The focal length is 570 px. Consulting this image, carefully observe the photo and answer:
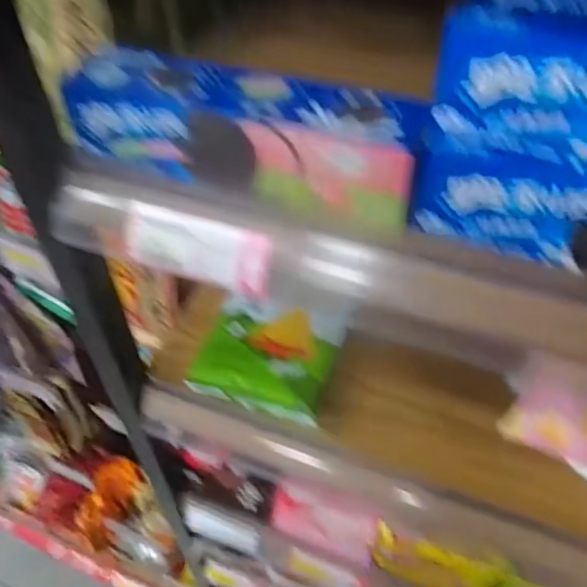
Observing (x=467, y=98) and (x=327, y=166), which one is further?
(x=327, y=166)

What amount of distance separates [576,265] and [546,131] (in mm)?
72

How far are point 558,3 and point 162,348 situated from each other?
1.496ft

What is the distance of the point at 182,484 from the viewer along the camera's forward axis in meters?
0.73

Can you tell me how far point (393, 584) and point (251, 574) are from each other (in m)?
0.27

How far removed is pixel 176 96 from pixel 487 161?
0.17m

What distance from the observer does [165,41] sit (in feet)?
1.47

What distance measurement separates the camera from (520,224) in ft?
0.91

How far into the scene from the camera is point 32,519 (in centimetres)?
139.5

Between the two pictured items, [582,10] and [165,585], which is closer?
[582,10]

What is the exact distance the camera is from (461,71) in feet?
0.82

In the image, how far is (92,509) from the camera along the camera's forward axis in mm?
1307

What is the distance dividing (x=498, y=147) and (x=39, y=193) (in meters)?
0.27

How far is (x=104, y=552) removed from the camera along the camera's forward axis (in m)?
1.31

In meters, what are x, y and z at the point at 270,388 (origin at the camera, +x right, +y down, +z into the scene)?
(-0.019, 0.080, 0.479)

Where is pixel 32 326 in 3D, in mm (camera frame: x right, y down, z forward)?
(-472, 60, 1029)

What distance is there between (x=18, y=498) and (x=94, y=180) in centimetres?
135.5

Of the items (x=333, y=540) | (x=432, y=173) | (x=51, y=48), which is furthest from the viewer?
(x=333, y=540)

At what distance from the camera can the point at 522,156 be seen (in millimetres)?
262

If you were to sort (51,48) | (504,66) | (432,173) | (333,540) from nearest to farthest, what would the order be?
(504,66), (432,173), (51,48), (333,540)

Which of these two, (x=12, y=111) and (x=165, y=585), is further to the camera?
(x=165, y=585)

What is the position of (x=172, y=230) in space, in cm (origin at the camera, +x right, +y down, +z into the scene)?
(-7.2, -3.8, 33.8)

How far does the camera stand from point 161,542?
126.7cm
